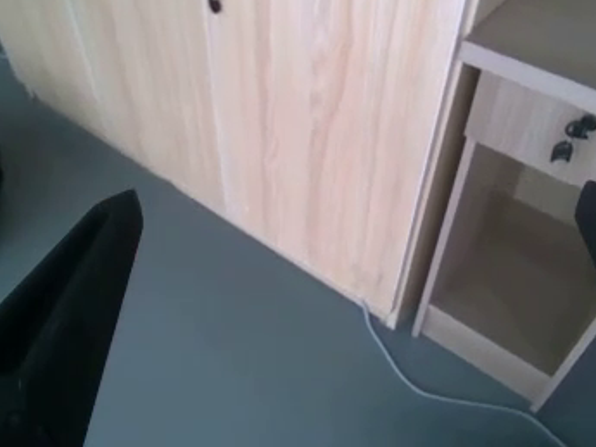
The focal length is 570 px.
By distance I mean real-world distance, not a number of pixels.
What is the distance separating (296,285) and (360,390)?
0.263m

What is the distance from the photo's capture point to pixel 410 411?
105.9cm

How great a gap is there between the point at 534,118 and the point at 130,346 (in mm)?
849

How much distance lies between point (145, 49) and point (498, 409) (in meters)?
0.944

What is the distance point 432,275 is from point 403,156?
256 mm

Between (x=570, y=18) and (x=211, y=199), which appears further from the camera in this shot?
(x=211, y=199)

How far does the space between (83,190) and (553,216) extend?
3.501 feet

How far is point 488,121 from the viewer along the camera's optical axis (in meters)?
0.741

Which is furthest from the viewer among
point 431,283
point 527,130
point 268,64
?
point 431,283

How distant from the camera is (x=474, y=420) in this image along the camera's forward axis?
1.050m

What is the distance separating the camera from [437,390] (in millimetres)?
1083

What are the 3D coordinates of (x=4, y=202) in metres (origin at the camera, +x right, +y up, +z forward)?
(-0.694, 0.047, 1.354)

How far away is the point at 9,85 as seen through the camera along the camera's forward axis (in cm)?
160.7

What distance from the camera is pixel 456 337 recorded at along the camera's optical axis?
1087mm

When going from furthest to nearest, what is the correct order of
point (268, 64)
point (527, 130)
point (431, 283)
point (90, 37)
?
1. point (90, 37)
2. point (431, 283)
3. point (268, 64)
4. point (527, 130)

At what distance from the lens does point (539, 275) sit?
1.114 metres

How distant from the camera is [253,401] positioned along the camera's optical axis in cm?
107.0

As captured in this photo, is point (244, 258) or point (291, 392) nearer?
point (291, 392)

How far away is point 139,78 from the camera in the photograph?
1.152 meters

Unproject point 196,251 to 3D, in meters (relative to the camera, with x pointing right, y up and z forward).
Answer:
(-0.228, -0.064, 1.278)

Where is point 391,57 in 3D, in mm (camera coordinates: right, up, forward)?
(124, 220, 763)

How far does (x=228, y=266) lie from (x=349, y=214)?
36.8 centimetres

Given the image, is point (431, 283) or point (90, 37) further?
point (90, 37)
